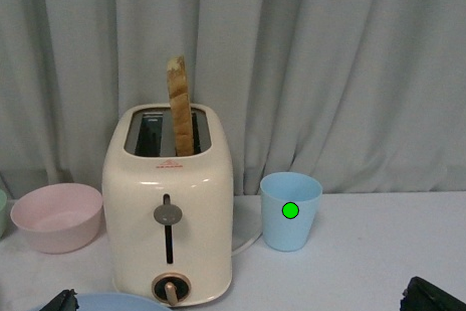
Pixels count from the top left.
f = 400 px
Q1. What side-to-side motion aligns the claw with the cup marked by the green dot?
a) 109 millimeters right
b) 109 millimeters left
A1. a

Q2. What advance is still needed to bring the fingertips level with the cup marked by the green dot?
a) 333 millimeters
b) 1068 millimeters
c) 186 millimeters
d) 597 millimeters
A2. a

